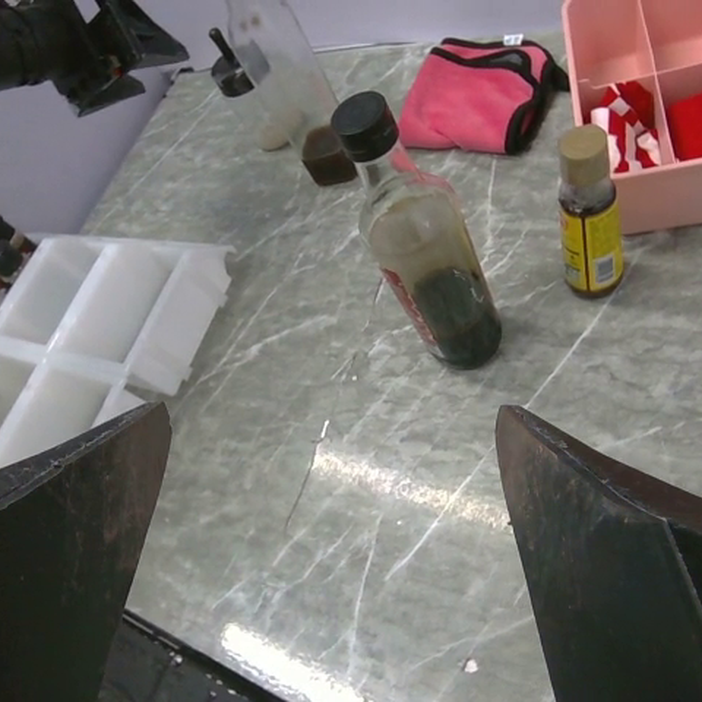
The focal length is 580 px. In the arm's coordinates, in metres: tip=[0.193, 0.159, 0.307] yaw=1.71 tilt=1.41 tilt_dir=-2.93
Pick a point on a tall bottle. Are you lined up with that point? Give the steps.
Tall bottle: pixel (433, 249)
Spot straight below the gripper: (523, 577)
Offset right in the picture ≈ -0.006 m
Offset up in the picture ≈ 0.169 m
Picture right, in the arm's axes = (cos(yaw), sin(yaw)) = (cos(1.71), sin(1.71)) = (-0.139, 0.990)
Picture up, in the arm's axes = (-sin(yaw), cos(yaw)) = (-0.990, -0.139)
Move = offset right · picture right + offset up · picture up = -0.006 · (-0.139, 0.990) + 0.169 · (-0.990, -0.139) = (-0.166, -0.029) m
Target = tip + move = (0.193, 0.159) + (-0.166, -0.029) = (0.027, 0.130) m
Distance to move = √((-0.166)² + (-0.029)²) = 0.169 m
Lined up (within 0.02 m)? 0.169 ≥ 0.02, so no
